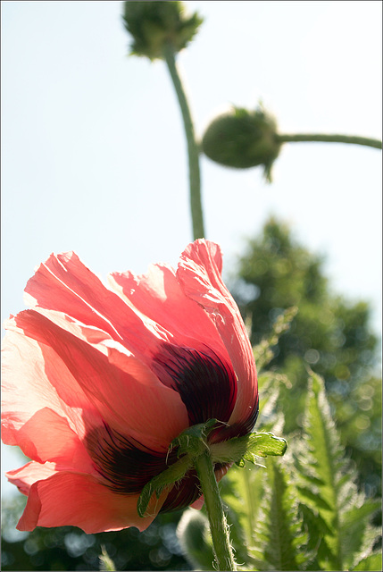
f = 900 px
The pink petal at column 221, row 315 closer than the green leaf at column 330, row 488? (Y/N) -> Y
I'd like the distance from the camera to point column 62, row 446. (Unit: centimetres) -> ~29.4 cm
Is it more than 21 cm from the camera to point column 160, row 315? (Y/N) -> Y
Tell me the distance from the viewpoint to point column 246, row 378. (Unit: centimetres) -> ~29.1 cm
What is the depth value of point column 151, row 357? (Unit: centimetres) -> ~29.2 cm
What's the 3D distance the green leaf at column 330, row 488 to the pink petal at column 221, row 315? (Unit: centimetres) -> ~13.0 cm
